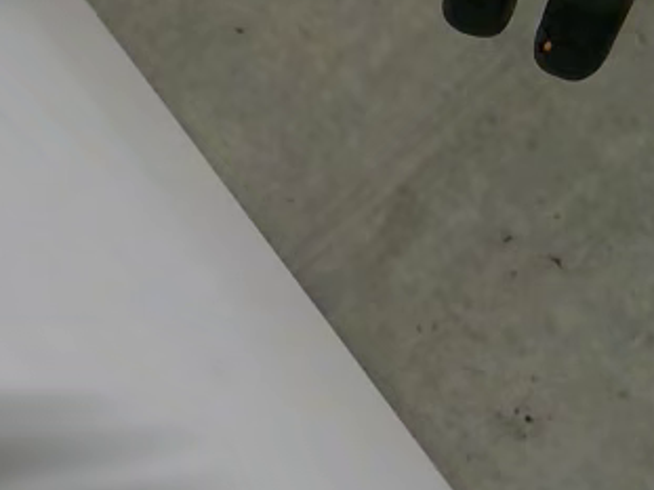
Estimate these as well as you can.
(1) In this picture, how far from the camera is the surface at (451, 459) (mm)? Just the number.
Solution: 642
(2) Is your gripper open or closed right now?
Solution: Open, with a gap
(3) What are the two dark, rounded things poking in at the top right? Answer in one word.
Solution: Fingers
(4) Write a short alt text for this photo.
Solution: A smooth white surface with a straight diagonal edge beside a speckled grey surface.
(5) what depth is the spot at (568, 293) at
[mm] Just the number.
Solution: 629
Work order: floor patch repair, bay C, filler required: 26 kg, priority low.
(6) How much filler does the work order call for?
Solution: The work order calls for 26 kg of filler.
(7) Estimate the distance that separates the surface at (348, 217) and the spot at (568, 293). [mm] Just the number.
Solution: 184
